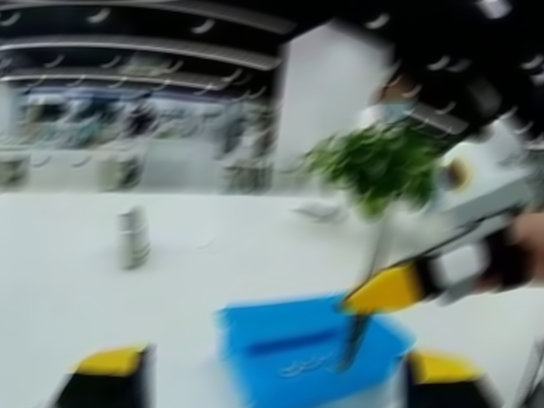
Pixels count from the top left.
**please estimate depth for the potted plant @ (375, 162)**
around 705 mm

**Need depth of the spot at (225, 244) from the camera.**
around 643 mm

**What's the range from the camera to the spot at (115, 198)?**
around 910 mm

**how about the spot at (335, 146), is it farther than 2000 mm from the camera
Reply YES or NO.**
NO

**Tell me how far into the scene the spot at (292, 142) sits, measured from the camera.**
around 3303 mm

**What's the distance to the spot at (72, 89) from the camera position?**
around 4346 mm

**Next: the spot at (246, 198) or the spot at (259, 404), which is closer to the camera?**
the spot at (259, 404)

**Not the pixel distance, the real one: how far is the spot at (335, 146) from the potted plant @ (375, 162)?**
around 204 mm

